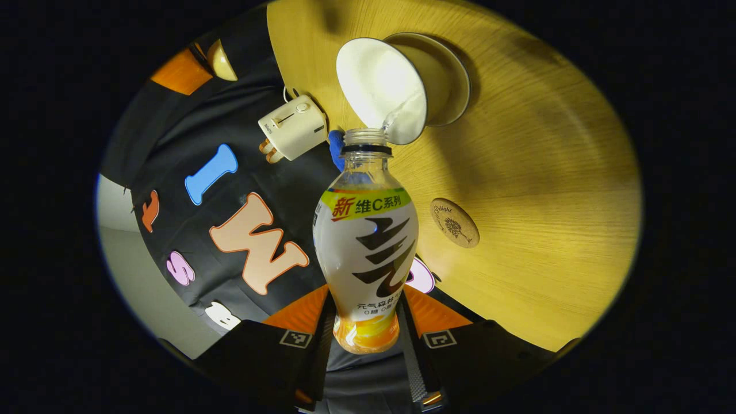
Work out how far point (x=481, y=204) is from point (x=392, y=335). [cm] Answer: Roughly 17.3 cm.
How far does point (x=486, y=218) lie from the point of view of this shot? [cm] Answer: Roughly 18.1 cm from the viewpoint.
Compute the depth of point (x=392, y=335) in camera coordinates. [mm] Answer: Roughly 114 mm from the viewpoint.
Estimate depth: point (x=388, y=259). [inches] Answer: Depth: 3.3 in.
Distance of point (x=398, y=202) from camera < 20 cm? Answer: yes
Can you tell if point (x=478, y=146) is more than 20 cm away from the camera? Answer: no
